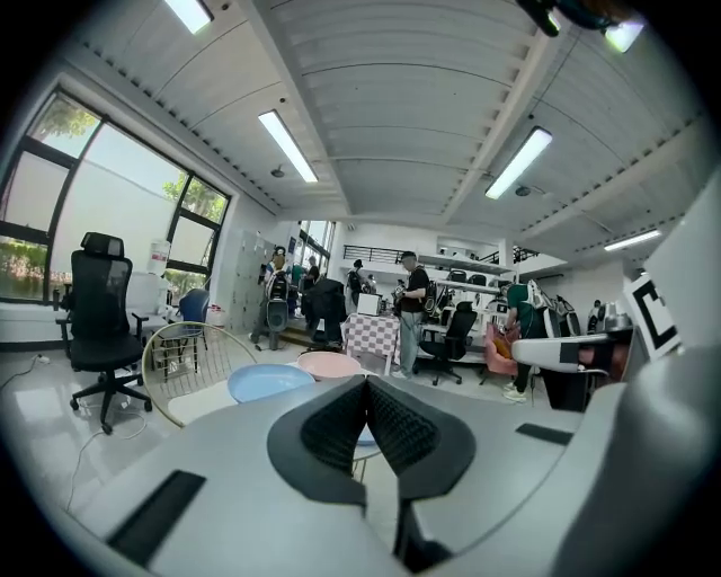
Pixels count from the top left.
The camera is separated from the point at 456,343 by 1.89m.
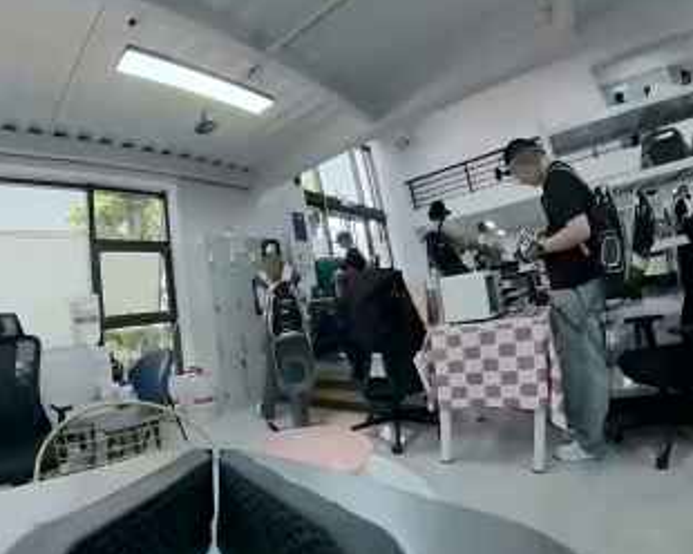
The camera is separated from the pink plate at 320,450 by 0.66m.
